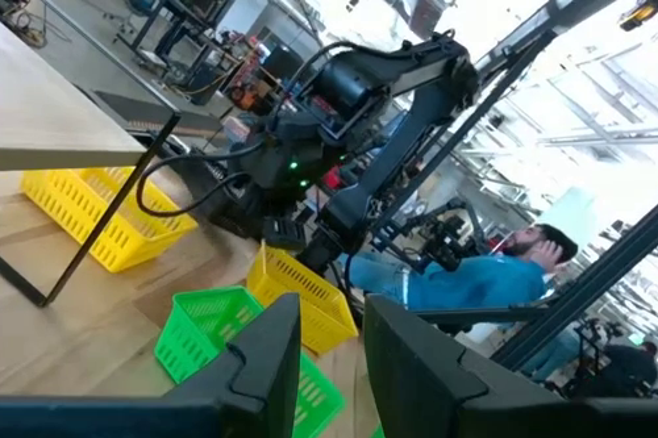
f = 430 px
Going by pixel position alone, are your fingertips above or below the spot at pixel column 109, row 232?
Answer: Below
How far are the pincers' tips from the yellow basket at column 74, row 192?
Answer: Approx. 36.2 cm
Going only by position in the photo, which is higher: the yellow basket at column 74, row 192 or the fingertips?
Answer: The yellow basket at column 74, row 192
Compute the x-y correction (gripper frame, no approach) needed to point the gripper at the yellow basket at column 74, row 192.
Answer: Left by 22.0 cm; down by 3.7 cm
